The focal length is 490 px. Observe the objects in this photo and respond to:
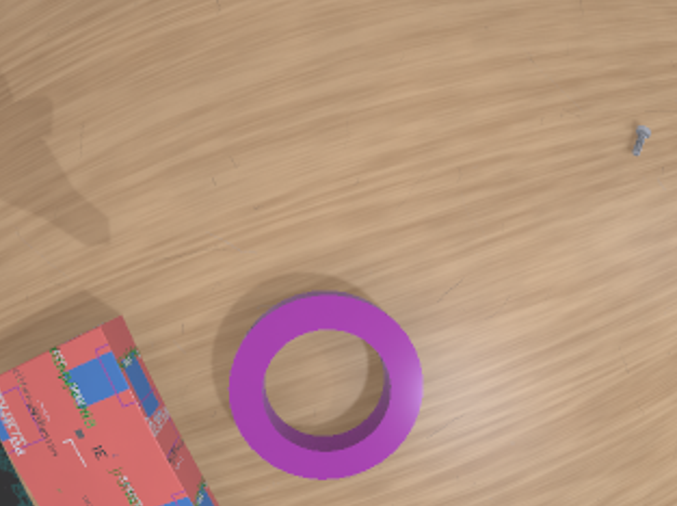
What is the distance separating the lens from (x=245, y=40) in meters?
0.29

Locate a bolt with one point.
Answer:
[643, 135]

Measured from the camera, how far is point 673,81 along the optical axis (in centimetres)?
31.4

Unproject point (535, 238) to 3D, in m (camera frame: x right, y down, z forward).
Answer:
(0.131, -0.012, 0.307)

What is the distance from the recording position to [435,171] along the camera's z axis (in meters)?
0.30

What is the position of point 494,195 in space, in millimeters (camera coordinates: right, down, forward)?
(100, -38, 303)

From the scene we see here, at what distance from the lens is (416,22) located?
295 mm

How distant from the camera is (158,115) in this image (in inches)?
11.14

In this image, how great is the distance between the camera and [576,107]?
30.6 cm

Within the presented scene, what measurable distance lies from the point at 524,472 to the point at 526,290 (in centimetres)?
13.5

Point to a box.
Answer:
(117, 478)

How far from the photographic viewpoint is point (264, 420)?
0.27 metres

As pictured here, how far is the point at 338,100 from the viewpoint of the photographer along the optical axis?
0.29m
